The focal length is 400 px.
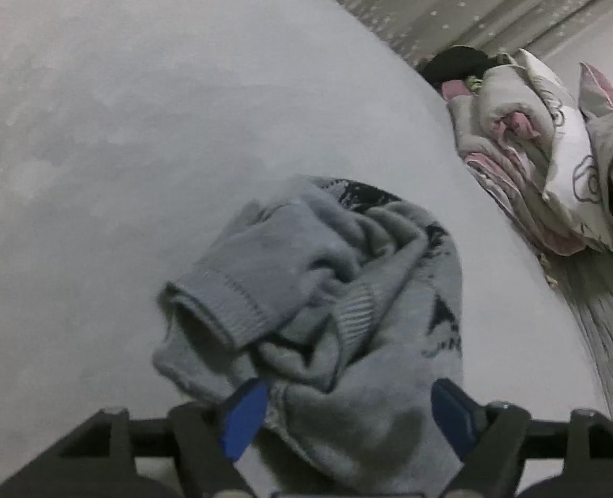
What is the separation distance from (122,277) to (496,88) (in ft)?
3.951

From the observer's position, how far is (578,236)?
0.931 m

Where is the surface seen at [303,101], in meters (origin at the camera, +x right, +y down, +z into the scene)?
(-0.006, -0.177, 0.459)

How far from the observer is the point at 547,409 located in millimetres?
455

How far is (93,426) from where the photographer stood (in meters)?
0.080

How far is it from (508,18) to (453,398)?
2.693 m

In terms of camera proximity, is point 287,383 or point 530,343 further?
point 530,343

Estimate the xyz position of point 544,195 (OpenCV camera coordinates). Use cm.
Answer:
(58.4, -15.0, 87.1)

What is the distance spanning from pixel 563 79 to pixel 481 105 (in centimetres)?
149.5

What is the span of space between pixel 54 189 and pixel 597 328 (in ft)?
3.814

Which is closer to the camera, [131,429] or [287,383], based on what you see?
[131,429]

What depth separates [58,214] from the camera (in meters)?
0.174

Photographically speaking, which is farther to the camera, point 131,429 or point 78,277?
point 78,277

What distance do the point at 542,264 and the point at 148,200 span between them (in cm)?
104.8

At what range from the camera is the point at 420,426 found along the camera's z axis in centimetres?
14.9

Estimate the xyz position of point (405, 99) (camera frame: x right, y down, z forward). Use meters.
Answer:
(0.228, -0.365, 0.897)

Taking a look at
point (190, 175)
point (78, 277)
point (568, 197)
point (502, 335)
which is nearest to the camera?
point (78, 277)

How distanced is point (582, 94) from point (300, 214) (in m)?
1.326

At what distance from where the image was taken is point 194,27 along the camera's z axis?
395mm

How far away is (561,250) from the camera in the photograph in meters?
1.002

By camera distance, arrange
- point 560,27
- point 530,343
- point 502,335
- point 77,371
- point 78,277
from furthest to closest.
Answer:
point 560,27 → point 530,343 → point 502,335 → point 78,277 → point 77,371

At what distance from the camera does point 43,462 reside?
0.197ft

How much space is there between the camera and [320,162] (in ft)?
1.296
